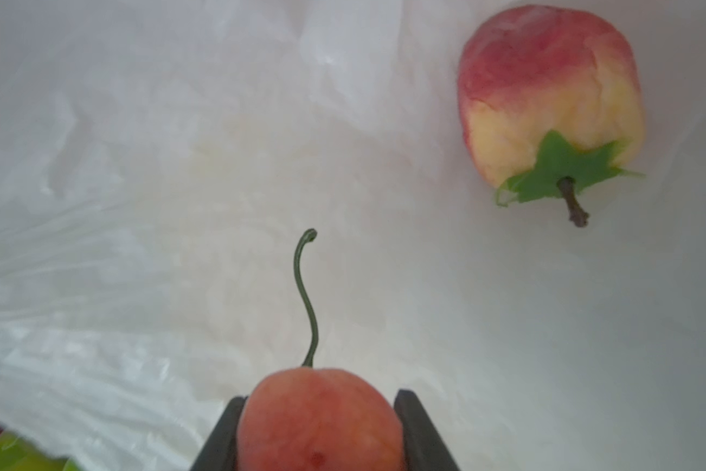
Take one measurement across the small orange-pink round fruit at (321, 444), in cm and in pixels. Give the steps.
Physical span ≈ 3.3 cm
Edge pixels: (237, 444), (403, 444)
Apparent span = 403 - 237 = 166 px
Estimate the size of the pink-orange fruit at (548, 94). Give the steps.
Physical span ≈ 6.1 cm
Edge pixels: (537, 5), (562, 197)
Apparent span = √((562 - 537)² + (197 - 5)²) = 194 px
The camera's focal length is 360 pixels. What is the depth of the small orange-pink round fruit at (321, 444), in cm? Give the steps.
Distance = focal length · physical span / apparent span = 360 · 3.3 / 166 = 7.2 cm
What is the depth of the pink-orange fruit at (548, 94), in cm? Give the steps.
Distance = focal length · physical span / apparent span = 360 · 6.1 / 194 = 11.3 cm
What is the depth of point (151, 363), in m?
0.240
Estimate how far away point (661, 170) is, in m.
0.133
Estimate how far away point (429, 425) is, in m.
0.079
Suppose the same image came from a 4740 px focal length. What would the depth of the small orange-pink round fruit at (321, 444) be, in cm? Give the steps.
Distance = focal length · physical span / apparent span = 4740 · 3.3 / 166 = 94.2 cm
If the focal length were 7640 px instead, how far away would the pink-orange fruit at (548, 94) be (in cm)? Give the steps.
Distance = focal length · physical span / apparent span = 7640 · 6.1 / 194 = 240.2 cm
